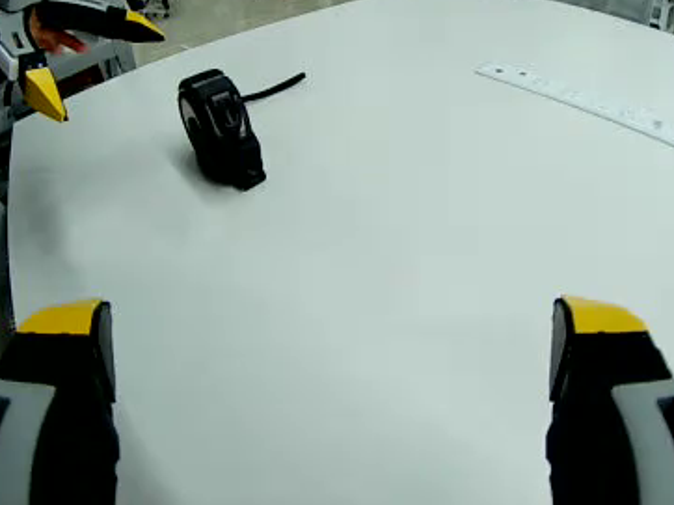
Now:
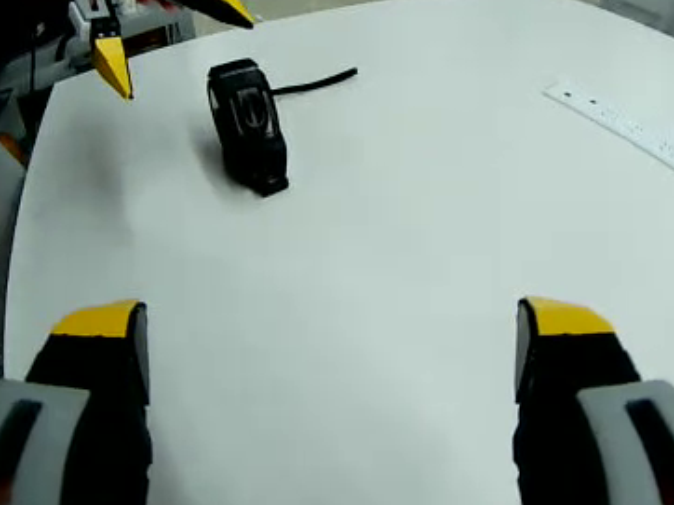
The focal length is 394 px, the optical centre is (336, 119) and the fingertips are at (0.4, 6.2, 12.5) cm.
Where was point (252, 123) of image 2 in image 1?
[229, 124]
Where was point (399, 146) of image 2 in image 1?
[358, 134]
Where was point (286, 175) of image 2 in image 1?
[263, 169]
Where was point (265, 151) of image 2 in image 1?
[241, 150]
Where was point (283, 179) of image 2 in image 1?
[261, 173]
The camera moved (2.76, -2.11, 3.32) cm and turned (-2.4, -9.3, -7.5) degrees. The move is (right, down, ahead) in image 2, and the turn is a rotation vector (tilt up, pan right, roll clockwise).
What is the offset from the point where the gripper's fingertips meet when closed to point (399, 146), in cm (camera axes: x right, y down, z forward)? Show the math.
In image 1: (358, 134)
Lens distortion: small
Without the rotation = (358, 134) rotated by (2.4, 9.3, 7.5) degrees = (422, 125)
Disparity in x = 422 - 399 = 23 px
Pixels from centre = 422 - 336 = 86 px
Depth = (focal length * move right - pixels from centre * move ahead) / disparity = (394 * 2.76 - 86 * 3.32) / 23 = (1087.44 - 285.52) / 23 = 801.92 / 23 = 34.9 cm
Right of the camera = (x - centre x) * depth / focal length = (399 - 336) * 34.9 / 394 = 5.6 cm
Down from the camera = (y - centre y) * depth / focal length = (146 - 119) * 34.9 / 394 = 2.4 cm
From the fingertips = (right, down, depth) - fingertips = (5.6, 2.4, 34.9) - (0.4, 6.2, 12.5) = (5.2, -3.8, 22.4) cm
Is that point where the fingertips would close? no
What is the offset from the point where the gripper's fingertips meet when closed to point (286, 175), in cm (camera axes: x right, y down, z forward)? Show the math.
In image 1: (263, 169)
Lens distortion: small
Without the rotation = (263, 169) rotated by (2.4, 9.3, 7.5) degrees = (323, 146)
Disparity in x = 323 - 286 = 37 px
Pixels from centre = 323 - 336 = -13 px
Depth = (focal length * move right - pixels from centre * move ahead) / disparity = (394 * 2.76 - (-13) * 3.32) / 37 = (1087.44 - (-43.16)) / 37 = 1130.6 / 37 = 30.6 cm
Right of the camera = (x - centre x) * depth / focal length = (286 - 336) * 30.6 / 394 = -3.9 cm
Down from the camera = (y - centre y) * depth / focal length = (175 - 119) * 30.6 / 394 = 4.3 cm
From the fingertips = (right, down, depth) - fingertips = (-3.9, 4.3, 30.6) - (0.4, 6.2, 12.5) = (-4.3, -1.9, 18.1) cm
Is that point where the fingertips would close? no
